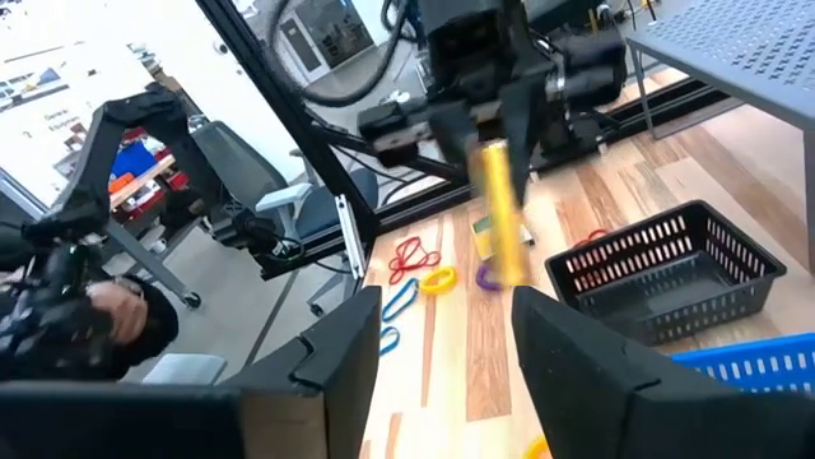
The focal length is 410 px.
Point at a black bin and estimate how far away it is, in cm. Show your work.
Position in the image: (671, 276)
Endpoints: (647, 220), (692, 334)
Size in the image = √((692 − 647)² + (334 − 220)²) = 123 px
Real size ≈ 11.2 cm
Distance = focal length × real size ÷ size in the image = 410 × 11.2 ÷ 123 = 37.3 cm
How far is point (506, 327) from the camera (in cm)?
45.8
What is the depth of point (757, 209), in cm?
41.0
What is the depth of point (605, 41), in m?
0.263
